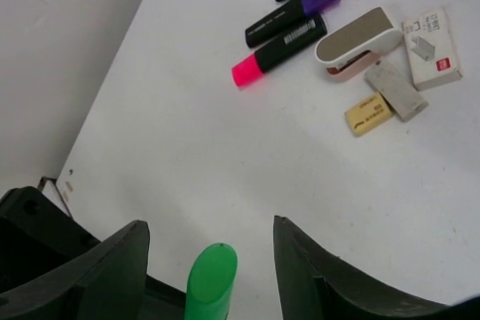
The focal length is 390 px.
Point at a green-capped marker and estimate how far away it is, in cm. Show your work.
Position in the image: (213, 276)
Edges: (186, 304), (228, 313)
Apparent size = √((228 − 186)² + (313 − 304)²) = 43 px
Real size ≈ 1.6 cm
Depth = focal length × real size / apparent size = 390 × 1.6 / 43 = 14.5 cm
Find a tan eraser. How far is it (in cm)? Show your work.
Position in the image: (369, 113)
Edges: (350, 125), (387, 103)
Apparent size = √((387 − 350)² + (125 − 103)²) = 43 px
Real size ≈ 3.2 cm
Depth = focal length × real size / apparent size = 390 × 3.2 / 43 = 29.0 cm
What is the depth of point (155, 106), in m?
0.521
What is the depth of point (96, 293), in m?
0.088
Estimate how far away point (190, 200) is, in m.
0.452
